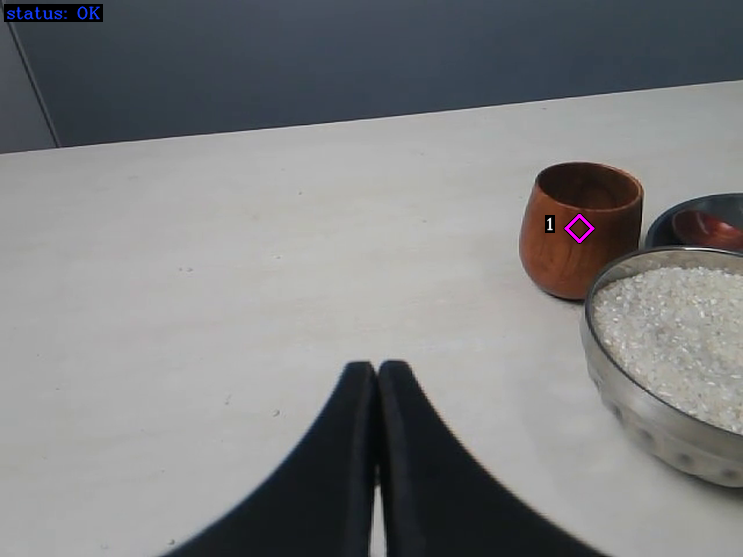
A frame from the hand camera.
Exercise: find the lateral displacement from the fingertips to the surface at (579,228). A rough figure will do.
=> That's 5 inches to the right.
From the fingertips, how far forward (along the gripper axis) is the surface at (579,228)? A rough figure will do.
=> Around 9 inches to go.
